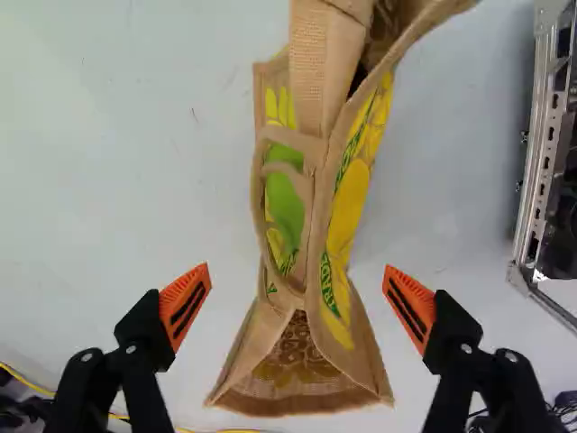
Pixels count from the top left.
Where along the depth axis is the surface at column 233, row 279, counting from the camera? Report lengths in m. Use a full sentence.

The surface at column 233, row 279 lies at roughly 0.547 m from the camera.

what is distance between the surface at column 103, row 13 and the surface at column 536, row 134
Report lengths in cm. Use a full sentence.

Taking depth into account, the surface at column 103, row 13 and the surface at column 536, row 134 are 73.4 cm apart.

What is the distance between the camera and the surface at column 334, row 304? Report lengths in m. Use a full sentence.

The surface at column 334, row 304 has a depth from the camera of 0.278 m.

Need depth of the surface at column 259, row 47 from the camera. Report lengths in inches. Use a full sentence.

The surface at column 259, row 47 sits 13.6 in from the camera.

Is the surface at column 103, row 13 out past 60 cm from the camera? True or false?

false

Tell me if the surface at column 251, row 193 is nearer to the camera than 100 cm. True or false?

true

